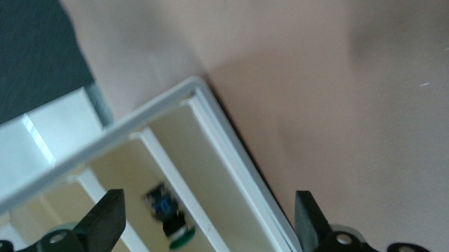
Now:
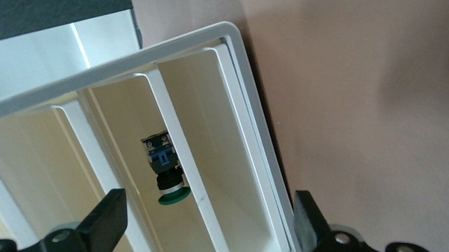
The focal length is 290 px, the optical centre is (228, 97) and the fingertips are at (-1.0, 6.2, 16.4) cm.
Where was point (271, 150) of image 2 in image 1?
[256, 172]
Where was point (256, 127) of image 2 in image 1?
[238, 156]
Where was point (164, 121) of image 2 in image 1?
[162, 170]
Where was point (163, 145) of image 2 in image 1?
[162, 195]
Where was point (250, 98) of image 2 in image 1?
[227, 134]
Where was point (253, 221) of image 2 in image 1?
[261, 249]
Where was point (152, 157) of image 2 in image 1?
[155, 208]
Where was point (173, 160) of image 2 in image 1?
[174, 206]
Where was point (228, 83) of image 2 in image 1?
[207, 126]
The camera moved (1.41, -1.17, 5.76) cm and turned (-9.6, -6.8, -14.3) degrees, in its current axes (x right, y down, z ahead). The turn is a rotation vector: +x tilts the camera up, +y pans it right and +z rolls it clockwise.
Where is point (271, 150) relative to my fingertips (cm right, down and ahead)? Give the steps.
In image 1: (256, 172)
Lens distortion: small
Without the rotation = (256, 172) rotated by (9.6, 6.8, 14.3) degrees = (276, 132)
Parallax in y = 132 - 150 = -18 px
Pixels from centre = 132 - 97 = 35 px
Depth = (focal length * move down - pixels from centre * move ahead) / parallax = (290 * (-1.17) - 35 * 5.76) / (-18) = (-339.3 - 201.6) / (-18) = -540.9 / (-18) = 30.0 cm
Right of the camera = (x - centre x) * depth / focal length = (271 - 228) * 30.0 / 290 = 4.4 cm
Down from the camera = (y - centre y) * depth / focal length = (150 - 97) * 30.0 / 290 = 5.5 cm
From the fingertips = (right, down, depth) - fingertips = (4.4, 5.5, 30.0) - (-1.0, 6.2, 16.4) = (5.4, -0.7, 13.6) cm
Would the fingertips close on that exact spot? no
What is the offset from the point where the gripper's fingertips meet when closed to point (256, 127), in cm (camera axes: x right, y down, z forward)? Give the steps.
In image 1: (238, 156)
Lens distortion: small
Without the rotation = (238, 156) rotated by (9.6, 6.8, 14.3) degrees = (263, 112)
Parallax in y = 112 - 127 = -15 px
Pixels from centre = 112 - 97 = 15 px
Depth = (focal length * move down - pixels from centre * move ahead) / parallax = (290 * (-1.17) - 15 * 5.76) / (-15) = (-339.3 - 86.4) / (-15) = -425.7 / (-15) = 28.4 cm
Right of the camera = (x - centre x) * depth / focal length = (256 - 228) * 28.4 / 290 = 2.7 cm
Down from the camera = (y - centre y) * depth / focal length = (127 - 97) * 28.4 / 290 = 2.9 cm
From the fingertips = (right, down, depth) - fingertips = (2.7, 2.9, 28.4) - (-1.0, 6.2, 16.4) = (3.7, -3.3, 12.0) cm
Would the fingertips close on that exact spot? no
